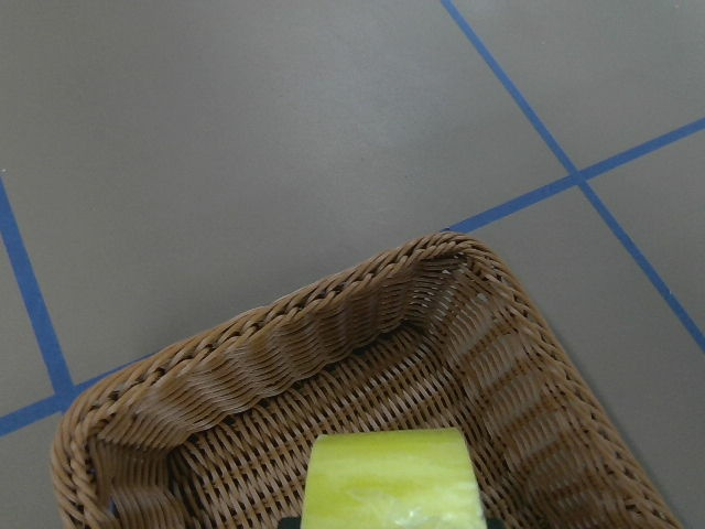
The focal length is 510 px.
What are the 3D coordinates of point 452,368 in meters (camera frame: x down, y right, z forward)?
(0.063, 0.061, 0.315)

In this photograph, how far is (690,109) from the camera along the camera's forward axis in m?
0.487

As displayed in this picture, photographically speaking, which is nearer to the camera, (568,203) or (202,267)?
(202,267)

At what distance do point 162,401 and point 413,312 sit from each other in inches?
5.99

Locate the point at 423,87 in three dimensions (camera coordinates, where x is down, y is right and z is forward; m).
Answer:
(-0.152, 0.060, 0.433)

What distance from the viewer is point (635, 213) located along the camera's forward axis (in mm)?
421

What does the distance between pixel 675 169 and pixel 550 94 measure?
0.129 metres

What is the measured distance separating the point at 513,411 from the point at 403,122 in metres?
0.239

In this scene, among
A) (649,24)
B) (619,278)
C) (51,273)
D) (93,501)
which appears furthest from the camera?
(649,24)

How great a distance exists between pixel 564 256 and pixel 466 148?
0.115 m

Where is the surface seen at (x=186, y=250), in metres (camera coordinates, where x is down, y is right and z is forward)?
(-0.010, -0.109, 0.335)

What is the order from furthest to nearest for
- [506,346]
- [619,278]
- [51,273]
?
[619,278], [51,273], [506,346]

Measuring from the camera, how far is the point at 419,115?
1.379 feet

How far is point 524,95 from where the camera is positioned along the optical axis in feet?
1.484

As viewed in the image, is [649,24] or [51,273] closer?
[51,273]

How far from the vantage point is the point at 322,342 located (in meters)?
0.286

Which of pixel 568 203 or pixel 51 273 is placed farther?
pixel 568 203

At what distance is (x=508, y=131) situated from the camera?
43.1 cm

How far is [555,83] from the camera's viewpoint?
46.6 cm

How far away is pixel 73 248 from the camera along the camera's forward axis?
0.322m

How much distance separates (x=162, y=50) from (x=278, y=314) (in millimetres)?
263

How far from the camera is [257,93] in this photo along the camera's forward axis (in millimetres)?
398

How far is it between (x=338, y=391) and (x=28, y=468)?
17.0 centimetres
